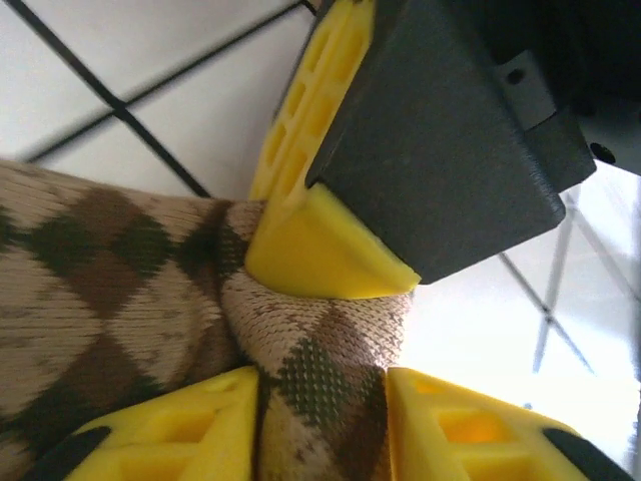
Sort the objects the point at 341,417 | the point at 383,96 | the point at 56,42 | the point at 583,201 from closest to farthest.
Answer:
the point at 383,96
the point at 341,417
the point at 56,42
the point at 583,201

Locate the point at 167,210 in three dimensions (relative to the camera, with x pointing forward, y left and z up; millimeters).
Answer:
(100, 38, 8)

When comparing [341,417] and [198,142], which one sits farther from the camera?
[198,142]

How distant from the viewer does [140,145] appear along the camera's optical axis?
0.111 metres

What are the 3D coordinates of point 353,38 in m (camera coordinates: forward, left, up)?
(0.072, -0.006, 0.038)

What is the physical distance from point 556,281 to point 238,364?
209 millimetres

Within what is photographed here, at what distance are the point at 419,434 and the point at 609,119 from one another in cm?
7.0

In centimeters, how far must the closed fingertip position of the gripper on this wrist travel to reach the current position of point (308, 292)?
2.3

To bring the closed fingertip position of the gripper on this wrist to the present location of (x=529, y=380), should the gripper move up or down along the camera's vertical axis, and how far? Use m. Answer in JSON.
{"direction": "down", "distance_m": 0.032}

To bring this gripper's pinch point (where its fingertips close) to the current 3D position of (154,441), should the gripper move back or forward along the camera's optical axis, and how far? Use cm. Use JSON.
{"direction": "back", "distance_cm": 2.9}

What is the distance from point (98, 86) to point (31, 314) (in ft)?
0.210

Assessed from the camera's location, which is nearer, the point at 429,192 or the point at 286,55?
the point at 429,192

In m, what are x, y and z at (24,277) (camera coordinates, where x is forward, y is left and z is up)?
(0.081, 0.061, -0.007)

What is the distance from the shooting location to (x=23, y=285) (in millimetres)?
80

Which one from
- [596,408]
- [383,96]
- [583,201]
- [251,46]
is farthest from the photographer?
[583,201]

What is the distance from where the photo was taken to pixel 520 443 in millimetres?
60

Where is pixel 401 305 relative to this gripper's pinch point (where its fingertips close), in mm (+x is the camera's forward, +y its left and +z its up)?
(7, -20, 18)

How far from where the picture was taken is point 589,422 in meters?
0.213

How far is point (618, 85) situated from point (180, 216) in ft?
0.318

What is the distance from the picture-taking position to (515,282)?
0.206 meters

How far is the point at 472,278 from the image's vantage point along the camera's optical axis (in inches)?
7.29

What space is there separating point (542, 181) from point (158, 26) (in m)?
0.119

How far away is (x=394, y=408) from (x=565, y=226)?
233mm

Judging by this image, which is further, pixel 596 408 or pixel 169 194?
pixel 596 408

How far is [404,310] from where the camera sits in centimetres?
10.2

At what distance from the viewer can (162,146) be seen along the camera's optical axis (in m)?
0.115

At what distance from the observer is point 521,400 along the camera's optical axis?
183 millimetres
